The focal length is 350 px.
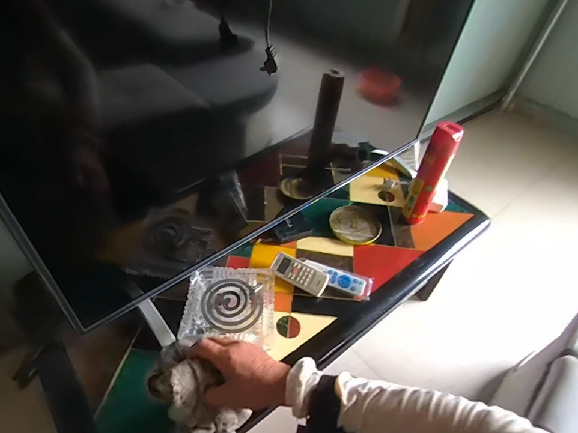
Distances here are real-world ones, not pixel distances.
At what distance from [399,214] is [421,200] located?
0.275 feet

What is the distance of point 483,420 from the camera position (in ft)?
1.14

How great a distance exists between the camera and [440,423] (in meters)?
0.36

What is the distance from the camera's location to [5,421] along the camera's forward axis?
37.33 inches

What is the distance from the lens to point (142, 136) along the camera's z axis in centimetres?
135.4

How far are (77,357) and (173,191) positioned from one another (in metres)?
0.86

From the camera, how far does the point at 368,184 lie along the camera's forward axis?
1.13 metres

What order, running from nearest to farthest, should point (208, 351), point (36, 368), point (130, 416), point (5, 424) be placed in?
point (208, 351) < point (36, 368) < point (130, 416) < point (5, 424)

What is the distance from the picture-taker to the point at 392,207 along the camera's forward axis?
41.29 inches

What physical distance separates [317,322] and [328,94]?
65.9 centimetres

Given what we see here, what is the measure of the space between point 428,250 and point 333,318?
362 mm

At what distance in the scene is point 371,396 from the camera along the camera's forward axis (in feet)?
1.30

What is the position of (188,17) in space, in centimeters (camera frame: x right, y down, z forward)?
(-56.8, -112.9, 199.7)

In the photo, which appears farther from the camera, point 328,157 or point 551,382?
point 328,157

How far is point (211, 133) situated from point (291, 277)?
864mm

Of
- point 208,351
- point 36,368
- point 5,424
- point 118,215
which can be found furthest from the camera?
point 5,424

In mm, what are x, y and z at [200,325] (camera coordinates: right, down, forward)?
(-172, 214, 677)

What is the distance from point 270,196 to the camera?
1020 millimetres

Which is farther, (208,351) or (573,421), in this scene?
(573,421)

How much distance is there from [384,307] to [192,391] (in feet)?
1.57

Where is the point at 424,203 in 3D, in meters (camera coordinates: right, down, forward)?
(0.375, -0.036, 0.973)

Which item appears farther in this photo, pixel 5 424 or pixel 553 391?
pixel 5 424

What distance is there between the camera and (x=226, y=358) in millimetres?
450
